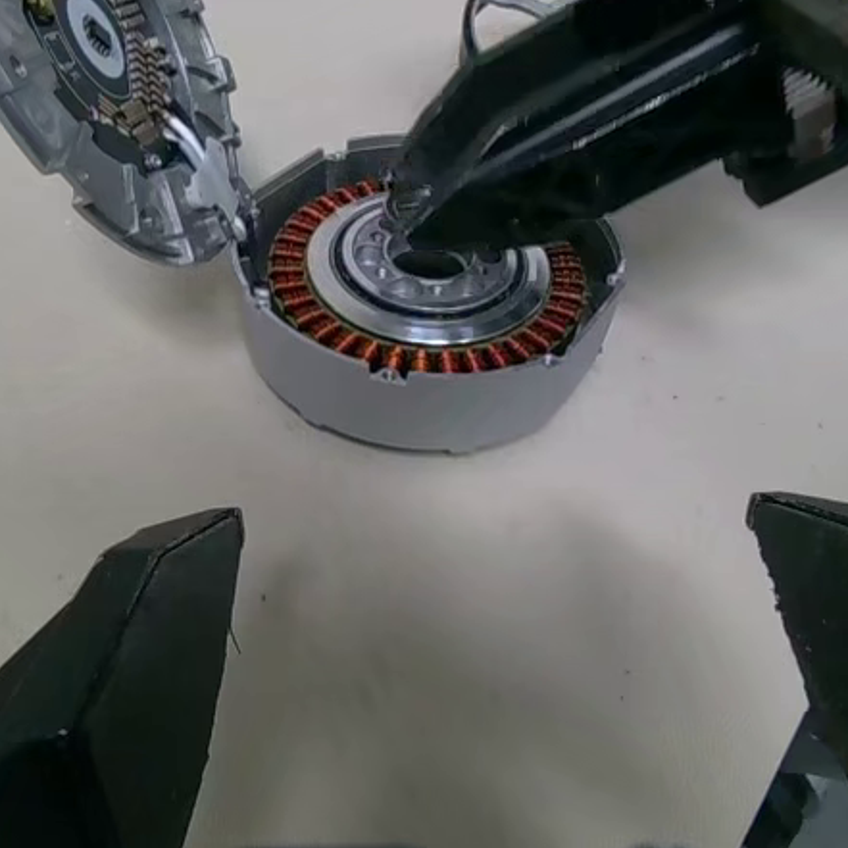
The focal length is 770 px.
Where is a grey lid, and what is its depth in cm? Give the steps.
Position in the image: (97, 68)
Edge pixels: (17, 143), (209, 40)
Apparent size = √((209 - 17)² + (143 - 40)²) = 218 px
Actual size ≈ 4.1 cm
Depth = focal length × actual size / apparent size = 770 × 4.1 / 218 = 14.5 cm
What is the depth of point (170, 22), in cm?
13.7
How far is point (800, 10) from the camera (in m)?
0.112
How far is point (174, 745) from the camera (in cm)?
7.6
